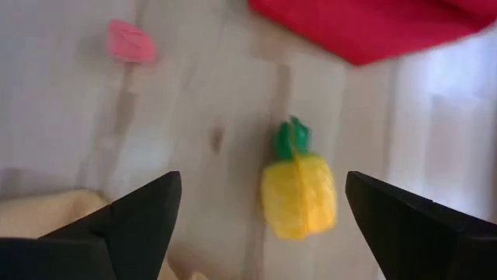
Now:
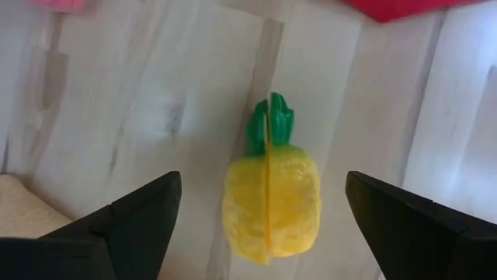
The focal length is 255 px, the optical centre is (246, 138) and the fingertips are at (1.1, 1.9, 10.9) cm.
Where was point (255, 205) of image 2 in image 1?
[293, 193]
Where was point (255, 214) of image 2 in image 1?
[293, 199]
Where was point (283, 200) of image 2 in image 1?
[312, 188]
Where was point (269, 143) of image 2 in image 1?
[295, 150]
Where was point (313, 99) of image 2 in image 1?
[318, 120]
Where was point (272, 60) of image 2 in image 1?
[285, 92]
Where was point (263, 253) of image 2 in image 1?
[300, 228]
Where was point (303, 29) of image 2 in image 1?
[304, 71]
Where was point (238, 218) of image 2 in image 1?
[278, 205]
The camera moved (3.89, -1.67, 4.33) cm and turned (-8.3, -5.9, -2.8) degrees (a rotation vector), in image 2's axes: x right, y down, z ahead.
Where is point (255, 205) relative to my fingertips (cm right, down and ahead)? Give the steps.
Same point in image 1: (293, 193)
Lens distortion: small
Without the rotation = (293, 193) rotated by (8.3, 5.9, 2.8) degrees = (318, 159)
Shift in x = 318 - 255 = 63 px
Pixels from centre = 318 - 246 = 72 px
Depth = (focal length × move right - pixels from centre × move ahead) / shift = (255 × 3.89 - 72 × 4.33) / 63 = (991.95 - 311.76) / 63 = 680.19 / 63 = 10.8 cm
Right of the camera = (x - centre x) × depth / focal length = (255 - 246) × 10.8 / 255 = 0.4 cm
Down from the camera = (y - centre y) × depth / focal length = (205 - 138) × 10.8 / 255 = 2.8 cm
Offset = (right, down, depth) - fingertips = (0.4, 2.8, 10.8) - (1.1, 1.9, 10.9) = (-0.7, 0.9, -0.1) cm
Would closing now pinch that exact spot? yes
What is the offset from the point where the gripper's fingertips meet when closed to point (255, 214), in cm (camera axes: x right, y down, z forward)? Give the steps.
Same point in image 1: (293, 199)
Lens distortion: small
Without the rotation = (293, 199) rotated by (8.3, 5.9, 2.8) degrees = (317, 165)
Shift in x = 317 - 255 = 62 px
Pixels from centre = 317 - 246 = 71 px
Depth = (focal length × move right - pixels from centre × move ahead) / shift = (255 × 3.89 - 71 × 4.33) / 62 = (991.95 - 307.43) / 62 = 684.52 / 62 = 11.0 cm
Right of the camera = (x - centre x) × depth / focal length = (255 - 246) × 11.0 / 255 = 0.4 cm
Down from the camera = (y - centre y) × depth / focal length = (214 - 138) × 11.0 / 255 = 3.3 cm
Offset = (right, down, depth) - fingertips = (0.4, 3.3, 11.0) - (1.1, 1.9, 10.9) = (-0.7, 1.4, 0.1) cm
Would closing now pinch that exact spot? maybe
